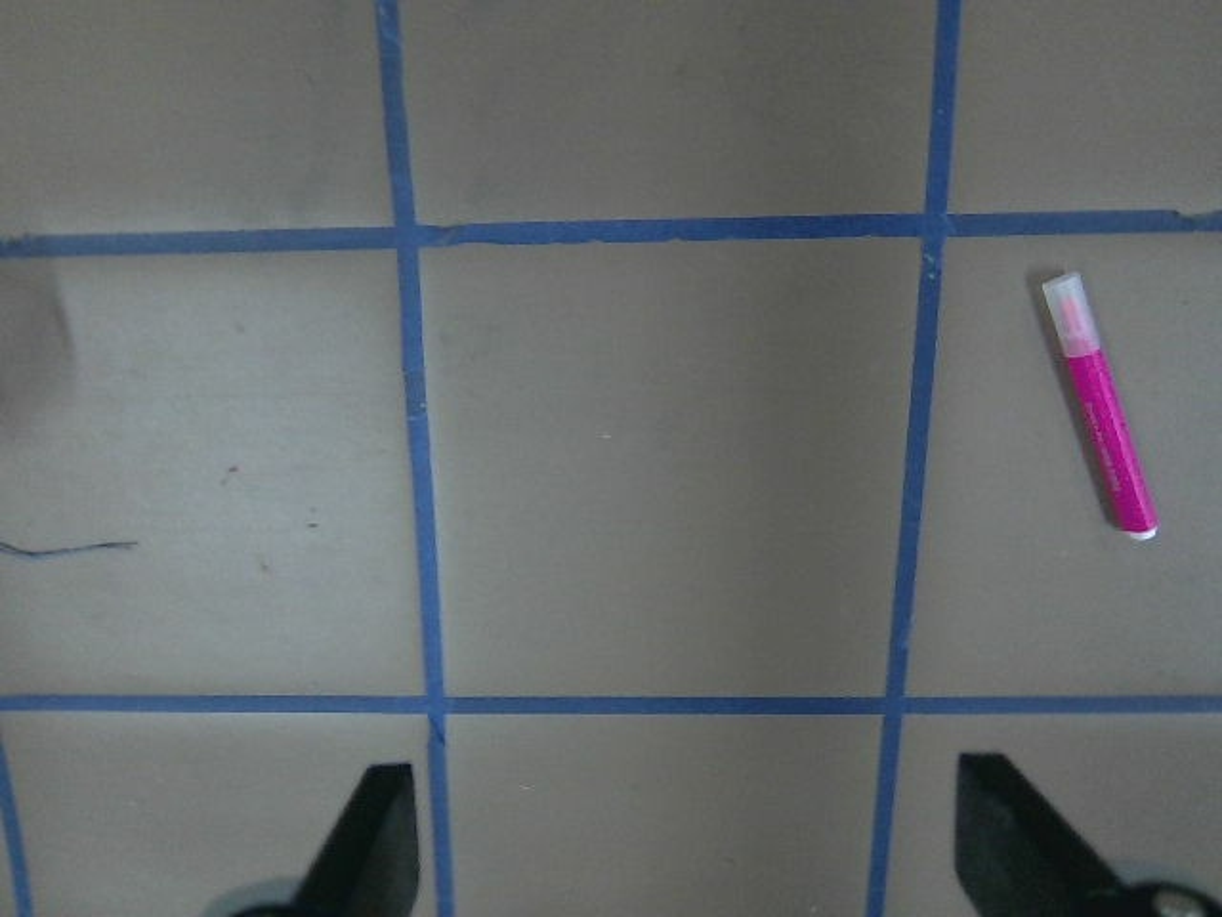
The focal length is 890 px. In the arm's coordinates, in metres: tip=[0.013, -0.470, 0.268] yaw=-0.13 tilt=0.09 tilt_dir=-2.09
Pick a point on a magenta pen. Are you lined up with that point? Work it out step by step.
Magenta pen: at (1066, 297)
Going straight down, the gripper lands at: (659, 468)
Offset right in the image ≈ 0.183 m
Offset up in the image ≈ 0.077 m
Image right, in the arm's axes = (cos(yaw), sin(yaw)) = (cos(-0.13), sin(-0.13)) = (0.992, -0.130)
Image up, in the arm's axes = (-sin(yaw), cos(yaw)) = (0.130, 0.992)
Move = offset right × image right + offset up × image up = 0.183 × (0.992, -0.130) + 0.077 × (0.130, 0.992) = (0.192, 0.053) m
New position = tip + move = (0.013, -0.470) + (0.192, 0.053) = (0.205, -0.417) m
Length of the move = √(0.192² + 0.053²) = 0.199 m
Lined up (within 0.02 m)? 0.199 ≥ 0.02, so no
